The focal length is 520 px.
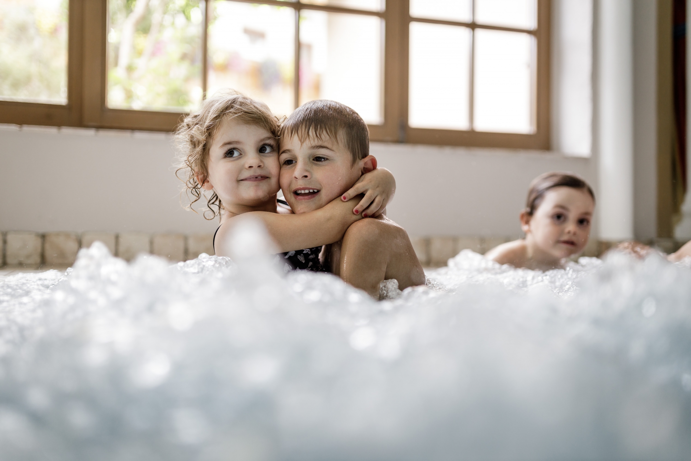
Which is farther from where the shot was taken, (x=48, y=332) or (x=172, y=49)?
(x=172, y=49)

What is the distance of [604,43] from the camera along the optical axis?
8.39 ft

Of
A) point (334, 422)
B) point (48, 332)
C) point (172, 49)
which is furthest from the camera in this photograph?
point (172, 49)

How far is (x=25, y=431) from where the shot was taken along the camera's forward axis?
1.30ft

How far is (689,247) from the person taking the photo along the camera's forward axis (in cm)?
206

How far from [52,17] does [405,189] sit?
1.75 meters

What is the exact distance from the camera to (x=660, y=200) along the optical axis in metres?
2.57

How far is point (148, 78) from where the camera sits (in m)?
3.39

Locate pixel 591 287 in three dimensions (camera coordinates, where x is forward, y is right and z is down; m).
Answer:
(0.59, 0.28, 0.06)

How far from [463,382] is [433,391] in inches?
1.0

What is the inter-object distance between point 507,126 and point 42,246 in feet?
7.78

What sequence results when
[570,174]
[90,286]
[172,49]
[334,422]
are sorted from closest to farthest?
[334,422]
[90,286]
[570,174]
[172,49]

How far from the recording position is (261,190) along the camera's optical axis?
1216 mm

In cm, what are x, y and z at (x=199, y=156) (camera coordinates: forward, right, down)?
(132, -37, -19)

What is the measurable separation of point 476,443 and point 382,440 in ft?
0.23

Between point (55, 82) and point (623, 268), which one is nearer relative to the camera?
point (623, 268)

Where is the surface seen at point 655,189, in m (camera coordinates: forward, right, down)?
(2.57, 1.52, -0.20)

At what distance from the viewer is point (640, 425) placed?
1.39 ft

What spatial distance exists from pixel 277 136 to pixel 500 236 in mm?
1601

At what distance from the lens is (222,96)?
1.37 meters

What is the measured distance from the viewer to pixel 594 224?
2629 mm

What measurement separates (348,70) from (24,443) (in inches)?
168

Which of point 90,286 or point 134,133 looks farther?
point 134,133
